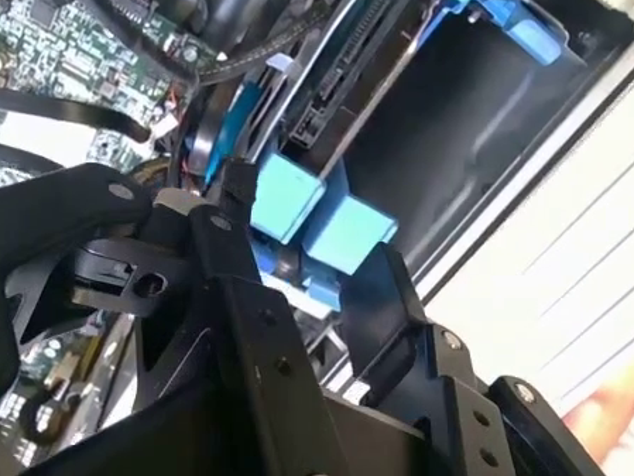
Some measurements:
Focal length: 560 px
### What's the camera's distance to the spot at pixel (413, 164)? Use cm.
Around 24.1 cm

### The spot at pixel (466, 322) or the spot at pixel (124, 297): which one is nearer the camera?
The spot at pixel (124, 297)

### Along the viewing direction, how far away is the spot at pixel (405, 254)? Use cm.
Around 21.0 cm

